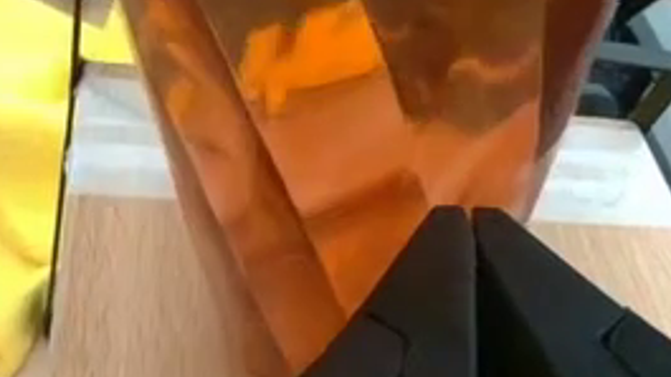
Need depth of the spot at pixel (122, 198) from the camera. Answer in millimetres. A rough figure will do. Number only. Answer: 220
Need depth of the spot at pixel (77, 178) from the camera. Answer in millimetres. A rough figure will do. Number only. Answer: 221
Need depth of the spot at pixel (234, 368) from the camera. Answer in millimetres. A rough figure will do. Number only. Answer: 198
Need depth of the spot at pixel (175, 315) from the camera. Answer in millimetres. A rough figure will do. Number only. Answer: 203
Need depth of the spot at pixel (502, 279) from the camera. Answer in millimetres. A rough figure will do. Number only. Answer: 83
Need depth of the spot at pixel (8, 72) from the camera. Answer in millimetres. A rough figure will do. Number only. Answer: 385
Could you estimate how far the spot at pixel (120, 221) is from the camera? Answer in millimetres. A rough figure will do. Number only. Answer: 216
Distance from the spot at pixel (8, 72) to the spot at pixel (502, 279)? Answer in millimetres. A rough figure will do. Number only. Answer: 350
